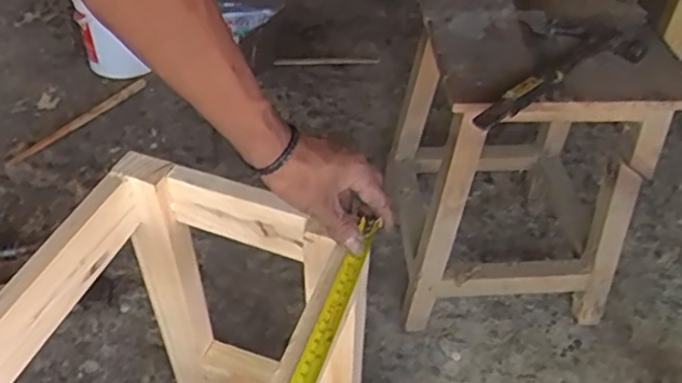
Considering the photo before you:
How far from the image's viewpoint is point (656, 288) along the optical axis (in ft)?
3.812

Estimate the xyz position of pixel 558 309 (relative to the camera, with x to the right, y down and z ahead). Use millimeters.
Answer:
(365, 197, 1109)

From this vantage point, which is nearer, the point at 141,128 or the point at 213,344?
the point at 213,344

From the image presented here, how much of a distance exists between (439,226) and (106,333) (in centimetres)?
54.2

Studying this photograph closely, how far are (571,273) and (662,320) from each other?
244 mm

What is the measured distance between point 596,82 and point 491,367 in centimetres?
46.8

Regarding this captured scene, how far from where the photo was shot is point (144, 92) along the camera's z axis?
1.422 meters

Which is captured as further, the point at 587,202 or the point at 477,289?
the point at 587,202

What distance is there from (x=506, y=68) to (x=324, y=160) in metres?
0.387

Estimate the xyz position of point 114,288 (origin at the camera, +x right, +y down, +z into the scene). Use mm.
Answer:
(-367, 158, 1060)

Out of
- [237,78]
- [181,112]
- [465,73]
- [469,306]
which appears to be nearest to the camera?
[237,78]

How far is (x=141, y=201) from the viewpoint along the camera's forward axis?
656mm

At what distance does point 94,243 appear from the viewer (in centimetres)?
62.6

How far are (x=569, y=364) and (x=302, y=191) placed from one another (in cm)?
68.4

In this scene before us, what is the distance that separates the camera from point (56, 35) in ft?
5.308

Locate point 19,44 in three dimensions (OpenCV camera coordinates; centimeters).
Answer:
(-78.1, -35.7, 157.6)

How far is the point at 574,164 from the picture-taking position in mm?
1379

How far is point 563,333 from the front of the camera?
108.5cm

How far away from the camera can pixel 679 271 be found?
46.99 inches

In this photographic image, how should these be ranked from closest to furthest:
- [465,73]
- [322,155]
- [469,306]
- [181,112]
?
1. [322,155]
2. [465,73]
3. [469,306]
4. [181,112]

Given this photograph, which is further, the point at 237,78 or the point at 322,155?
the point at 322,155

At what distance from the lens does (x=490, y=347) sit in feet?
3.408

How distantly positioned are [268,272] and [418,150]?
33.4 cm
